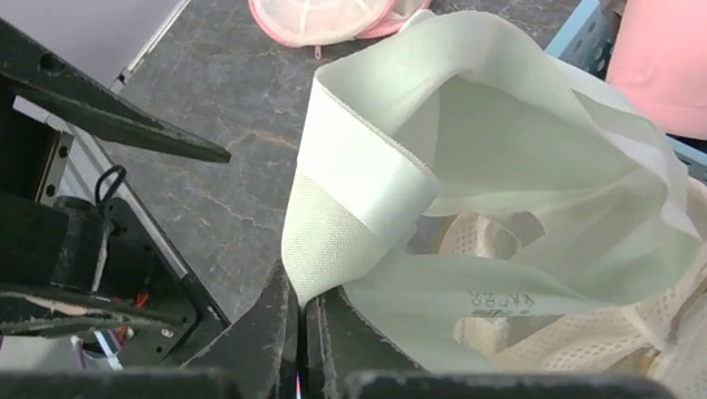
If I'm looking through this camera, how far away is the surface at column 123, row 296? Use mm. I'd say 532 mm.
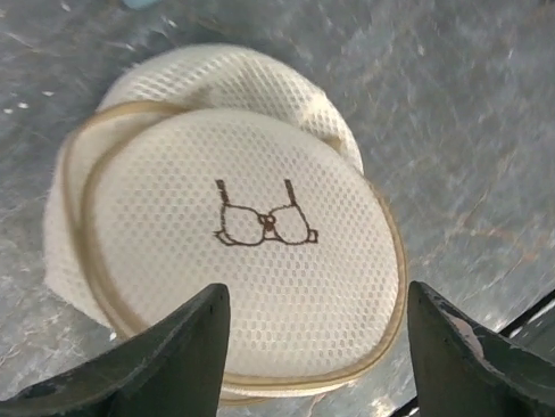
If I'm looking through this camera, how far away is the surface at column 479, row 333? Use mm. I'd say 96 mm.
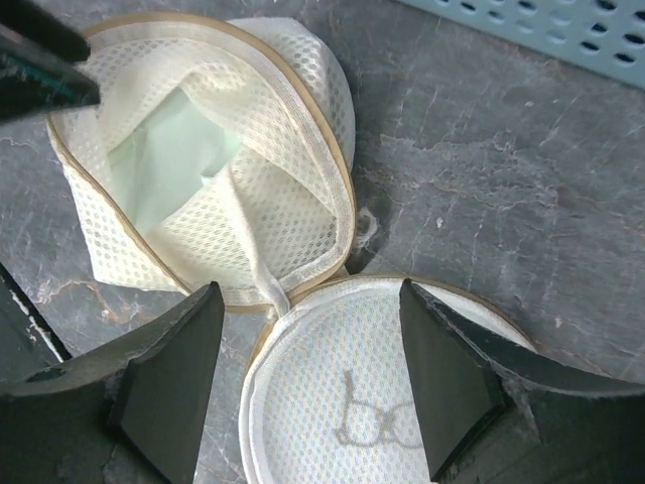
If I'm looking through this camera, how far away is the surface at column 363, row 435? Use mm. I'd say 229 mm.
